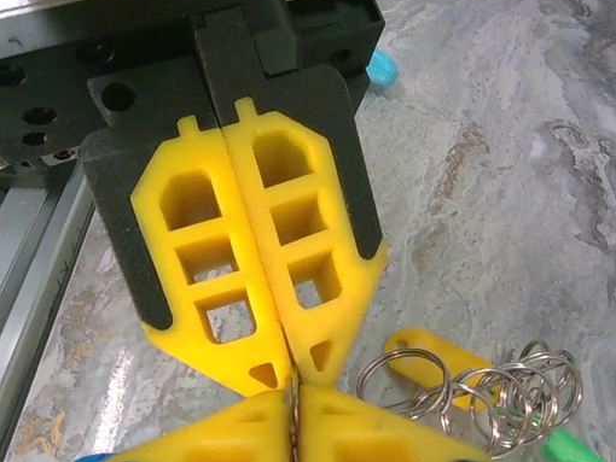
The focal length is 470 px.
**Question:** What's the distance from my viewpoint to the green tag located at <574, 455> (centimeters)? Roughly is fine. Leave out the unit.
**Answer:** 17

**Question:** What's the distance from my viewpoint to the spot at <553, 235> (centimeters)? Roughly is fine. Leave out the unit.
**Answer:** 25

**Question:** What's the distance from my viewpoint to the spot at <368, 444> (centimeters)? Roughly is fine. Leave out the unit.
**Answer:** 7

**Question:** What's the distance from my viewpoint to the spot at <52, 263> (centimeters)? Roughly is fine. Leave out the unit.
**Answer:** 22

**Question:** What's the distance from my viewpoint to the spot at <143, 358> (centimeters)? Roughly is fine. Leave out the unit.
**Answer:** 19

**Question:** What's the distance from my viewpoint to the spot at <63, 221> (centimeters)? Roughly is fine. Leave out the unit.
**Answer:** 24

